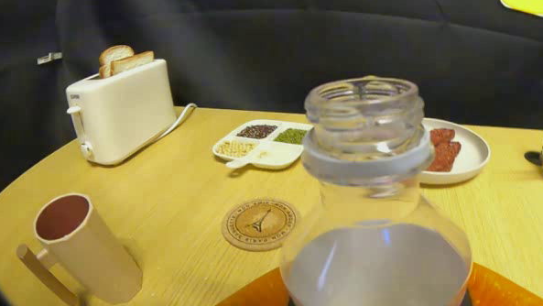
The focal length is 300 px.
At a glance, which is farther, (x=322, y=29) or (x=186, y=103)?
(x=186, y=103)

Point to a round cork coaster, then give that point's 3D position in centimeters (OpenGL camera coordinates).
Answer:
(260, 224), at (-1.6, -8.8, -32.5)

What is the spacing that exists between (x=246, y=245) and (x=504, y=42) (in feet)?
2.322

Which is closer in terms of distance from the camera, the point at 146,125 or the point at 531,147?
the point at 531,147

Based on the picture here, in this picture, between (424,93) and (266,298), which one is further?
(424,93)

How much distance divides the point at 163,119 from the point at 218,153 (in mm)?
210

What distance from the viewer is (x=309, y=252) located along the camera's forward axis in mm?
91

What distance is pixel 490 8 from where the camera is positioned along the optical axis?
0.467m

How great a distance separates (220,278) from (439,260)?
239mm

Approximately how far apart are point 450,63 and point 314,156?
26.22 inches

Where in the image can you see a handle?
(49, 277)

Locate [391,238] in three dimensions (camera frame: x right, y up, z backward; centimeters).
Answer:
(3.3, -2.9, -7.9)

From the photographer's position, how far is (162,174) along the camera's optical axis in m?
0.480

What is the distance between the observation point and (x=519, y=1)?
427 millimetres

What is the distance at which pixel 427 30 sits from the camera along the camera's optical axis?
550mm

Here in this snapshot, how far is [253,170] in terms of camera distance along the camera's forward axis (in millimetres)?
442

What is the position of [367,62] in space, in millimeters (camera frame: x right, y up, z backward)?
(211, 239, -634)

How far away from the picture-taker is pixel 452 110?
0.619 metres

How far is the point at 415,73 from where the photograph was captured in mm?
608
